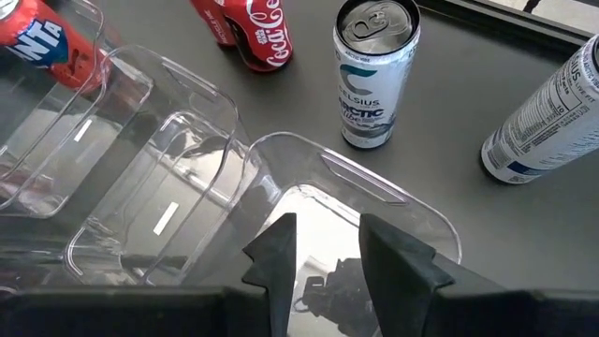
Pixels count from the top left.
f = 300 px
Q1. The red soda can at (255, 17): offset from the fingertips, in the hand frame? Answer in millimetres. Roughly is fine.
A1. left 57 millimeters; up 96 millimeters; forward 234 millimeters

Q2. Looking at this frame, should the TCP go left to align with the silver can at (377, 24)? Return a boolean.
A2. false

Q3. Along the approach axis only, how far from the fingertips to the silver can at (377, 24)? Answer in millimetres. Roughly is fine.
A3. approximately 117 millimeters

